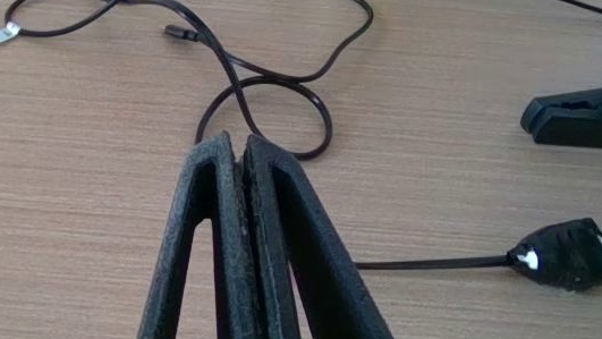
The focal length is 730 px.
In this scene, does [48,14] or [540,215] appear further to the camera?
[48,14]

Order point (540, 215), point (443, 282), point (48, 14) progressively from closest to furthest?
point (443, 282), point (540, 215), point (48, 14)

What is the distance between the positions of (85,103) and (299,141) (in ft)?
0.378

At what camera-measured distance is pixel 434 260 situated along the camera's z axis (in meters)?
0.345

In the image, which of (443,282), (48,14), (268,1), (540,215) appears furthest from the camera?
(268,1)

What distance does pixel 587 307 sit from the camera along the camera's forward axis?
34.6cm

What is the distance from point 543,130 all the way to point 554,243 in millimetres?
84

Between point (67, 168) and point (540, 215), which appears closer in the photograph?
point (67, 168)

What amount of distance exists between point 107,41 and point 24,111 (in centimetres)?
7.2

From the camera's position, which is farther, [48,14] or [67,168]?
[48,14]

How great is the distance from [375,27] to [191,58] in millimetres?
120

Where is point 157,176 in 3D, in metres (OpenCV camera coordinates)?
(-0.071, 0.003, 0.351)

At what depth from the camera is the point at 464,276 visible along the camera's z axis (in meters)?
0.346

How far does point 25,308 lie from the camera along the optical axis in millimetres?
290

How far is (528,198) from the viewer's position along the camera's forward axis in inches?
15.17

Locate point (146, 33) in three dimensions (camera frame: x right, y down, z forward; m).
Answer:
(-0.092, -0.080, 0.423)

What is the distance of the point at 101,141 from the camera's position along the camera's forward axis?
0.360 m

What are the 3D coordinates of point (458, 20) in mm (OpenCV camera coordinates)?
(95, -93, 479)

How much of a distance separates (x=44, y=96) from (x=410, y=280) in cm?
20.8

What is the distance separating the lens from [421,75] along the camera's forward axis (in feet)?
1.438

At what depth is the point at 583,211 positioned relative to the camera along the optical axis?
38.7cm

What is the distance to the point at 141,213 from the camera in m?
0.334

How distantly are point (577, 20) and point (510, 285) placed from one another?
0.226 meters
